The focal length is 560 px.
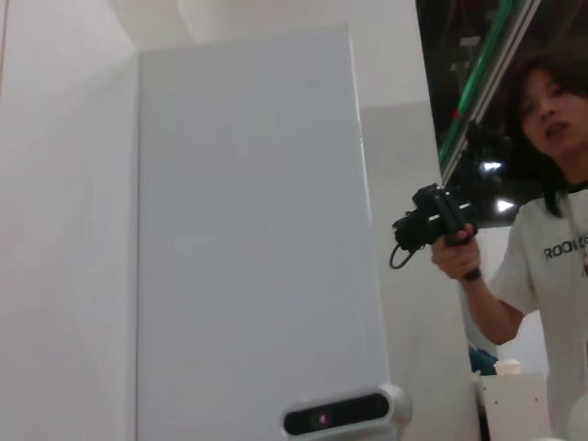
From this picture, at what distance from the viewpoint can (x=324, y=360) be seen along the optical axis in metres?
0.816

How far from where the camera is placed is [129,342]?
2.722 feet

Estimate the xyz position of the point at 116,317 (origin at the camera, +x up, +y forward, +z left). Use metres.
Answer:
(-0.134, 0.796, 0.242)

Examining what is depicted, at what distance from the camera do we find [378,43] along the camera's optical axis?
210.6 cm

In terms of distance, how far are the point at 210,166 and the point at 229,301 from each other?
228mm

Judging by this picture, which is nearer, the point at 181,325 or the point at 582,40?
the point at 181,325

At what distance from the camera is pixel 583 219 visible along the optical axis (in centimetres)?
108.0

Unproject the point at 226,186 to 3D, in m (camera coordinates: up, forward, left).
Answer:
(0.059, 0.910, 0.100)

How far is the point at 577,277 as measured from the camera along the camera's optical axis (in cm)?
107.9

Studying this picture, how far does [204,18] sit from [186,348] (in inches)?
49.96

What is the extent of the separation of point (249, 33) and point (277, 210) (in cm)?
149.1

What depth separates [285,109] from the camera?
0.938 meters

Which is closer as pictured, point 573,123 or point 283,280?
point 283,280

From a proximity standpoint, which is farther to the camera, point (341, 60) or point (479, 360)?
point (479, 360)

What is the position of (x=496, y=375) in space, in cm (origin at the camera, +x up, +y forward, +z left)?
(-47.9, 177.6, -65.7)

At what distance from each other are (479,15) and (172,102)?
4100 mm

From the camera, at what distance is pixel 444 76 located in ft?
16.868

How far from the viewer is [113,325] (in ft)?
2.567

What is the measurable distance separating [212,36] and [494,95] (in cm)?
322.1

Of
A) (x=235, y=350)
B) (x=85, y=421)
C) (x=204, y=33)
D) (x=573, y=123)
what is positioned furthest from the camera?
(x=204, y=33)

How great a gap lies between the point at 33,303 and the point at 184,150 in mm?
414

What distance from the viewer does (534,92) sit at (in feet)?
3.583

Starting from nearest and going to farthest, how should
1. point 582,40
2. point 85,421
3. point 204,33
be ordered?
point 85,421 < point 204,33 < point 582,40
